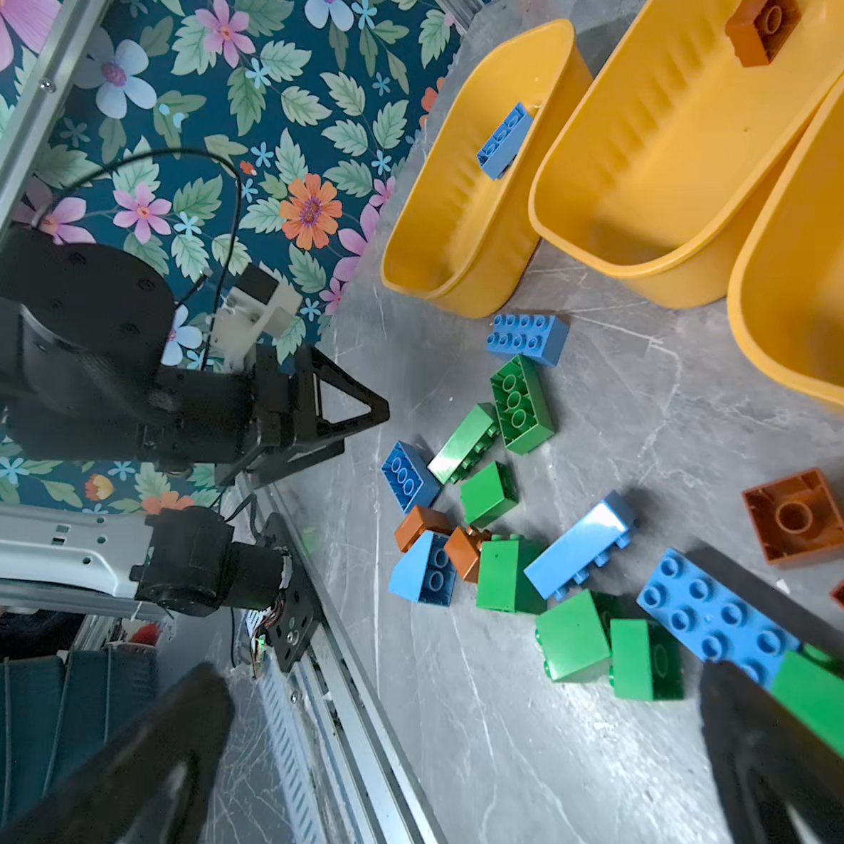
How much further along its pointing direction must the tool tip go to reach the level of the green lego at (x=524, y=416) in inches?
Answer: 9.4 inches
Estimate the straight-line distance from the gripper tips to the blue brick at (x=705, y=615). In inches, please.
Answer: 6.8 inches
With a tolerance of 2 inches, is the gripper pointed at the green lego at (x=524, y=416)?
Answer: no
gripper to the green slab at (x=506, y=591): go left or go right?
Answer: right
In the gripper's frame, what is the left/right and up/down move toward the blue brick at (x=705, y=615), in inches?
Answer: right: 4.5 inches, then down: 3.5 inches
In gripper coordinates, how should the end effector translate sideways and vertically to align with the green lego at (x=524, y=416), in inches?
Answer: right: 2.1 inches, then down: 2.7 inches
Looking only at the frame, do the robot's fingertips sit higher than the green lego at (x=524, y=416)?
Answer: no
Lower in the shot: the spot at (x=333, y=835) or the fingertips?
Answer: the spot at (x=333, y=835)
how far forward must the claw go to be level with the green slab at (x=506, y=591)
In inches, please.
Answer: 5.9 inches
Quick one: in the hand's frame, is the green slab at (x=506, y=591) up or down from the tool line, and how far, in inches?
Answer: down: 5.2 inches
